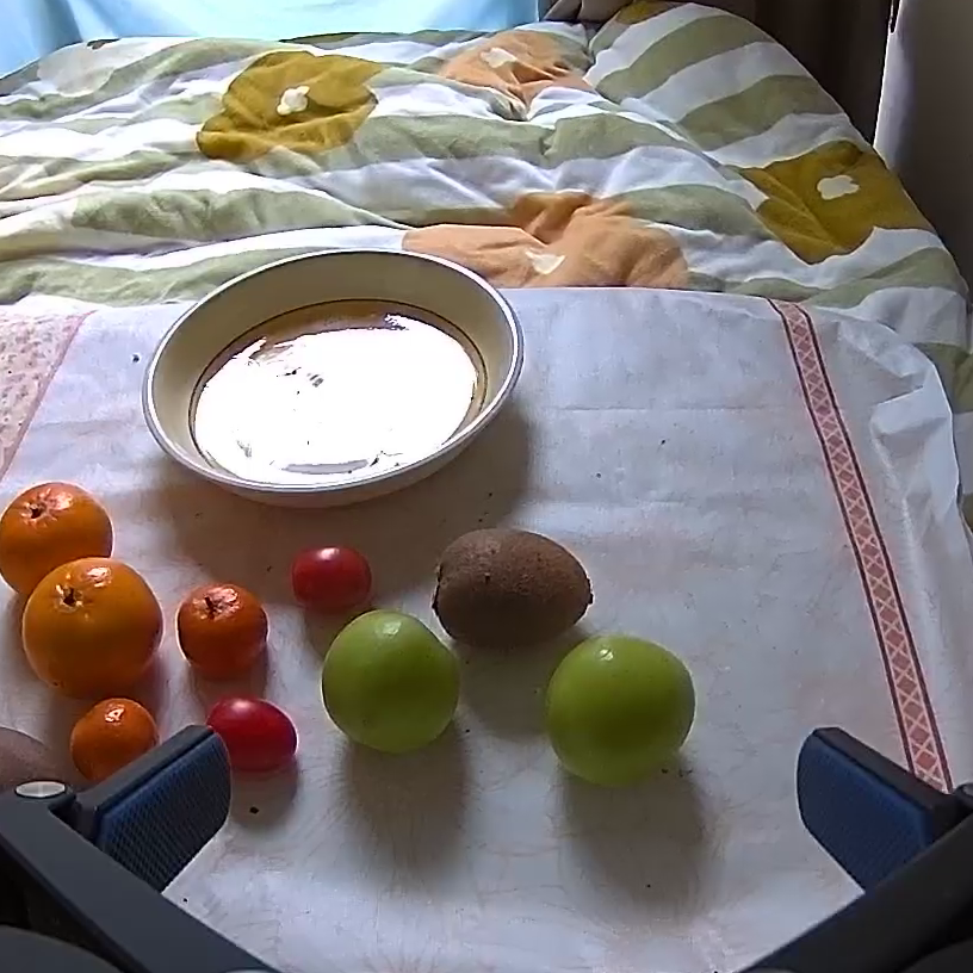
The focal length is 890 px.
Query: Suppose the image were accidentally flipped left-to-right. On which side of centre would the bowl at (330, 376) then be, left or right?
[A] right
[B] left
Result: [A]
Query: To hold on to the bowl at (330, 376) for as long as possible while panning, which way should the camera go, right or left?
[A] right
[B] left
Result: [B]
